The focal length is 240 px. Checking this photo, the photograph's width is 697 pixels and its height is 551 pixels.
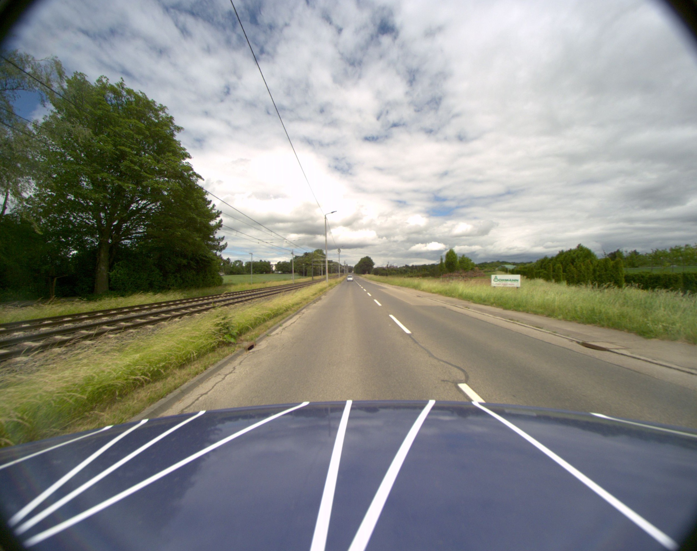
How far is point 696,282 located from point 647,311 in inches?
307

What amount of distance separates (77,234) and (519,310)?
2764cm

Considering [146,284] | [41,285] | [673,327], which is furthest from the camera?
[146,284]

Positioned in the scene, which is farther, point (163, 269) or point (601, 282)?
point (163, 269)

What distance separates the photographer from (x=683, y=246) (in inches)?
821

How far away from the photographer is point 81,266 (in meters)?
21.7

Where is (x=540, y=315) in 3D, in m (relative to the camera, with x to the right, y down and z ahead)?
(6.91, 1.34, 8.85)

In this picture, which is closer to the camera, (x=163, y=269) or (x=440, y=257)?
(x=163, y=269)

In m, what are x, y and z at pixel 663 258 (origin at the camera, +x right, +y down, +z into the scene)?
(30.47, -1.89, 23.77)

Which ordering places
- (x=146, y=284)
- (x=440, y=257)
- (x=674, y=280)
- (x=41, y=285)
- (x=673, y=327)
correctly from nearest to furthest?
(x=673, y=327), (x=674, y=280), (x=41, y=285), (x=146, y=284), (x=440, y=257)

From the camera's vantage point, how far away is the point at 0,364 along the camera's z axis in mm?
5044

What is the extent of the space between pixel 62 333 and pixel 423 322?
12139 millimetres

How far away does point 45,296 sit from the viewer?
1778 cm

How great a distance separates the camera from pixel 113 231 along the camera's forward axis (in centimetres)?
2078

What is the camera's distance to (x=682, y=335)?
5352mm

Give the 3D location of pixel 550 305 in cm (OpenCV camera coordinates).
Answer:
(739, 99, 903)

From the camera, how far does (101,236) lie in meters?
20.8

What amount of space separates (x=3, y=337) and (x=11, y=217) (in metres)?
13.5

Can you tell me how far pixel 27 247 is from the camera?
53.6 feet

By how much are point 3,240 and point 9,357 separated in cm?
1600

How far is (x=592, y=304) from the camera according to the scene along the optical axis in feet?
26.2

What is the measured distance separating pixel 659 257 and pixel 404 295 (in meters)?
26.0
